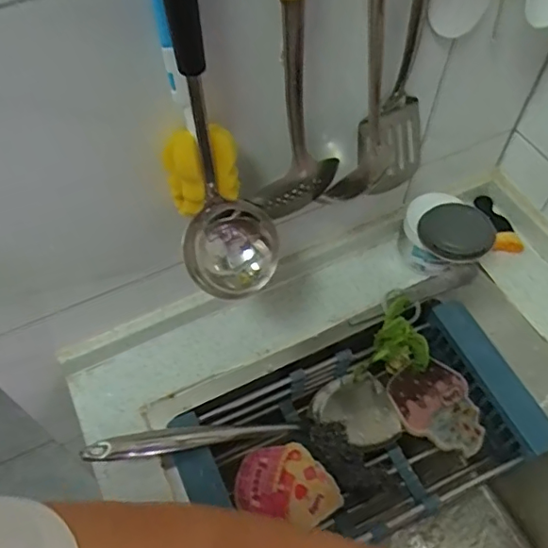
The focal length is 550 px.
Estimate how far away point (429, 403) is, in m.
0.66
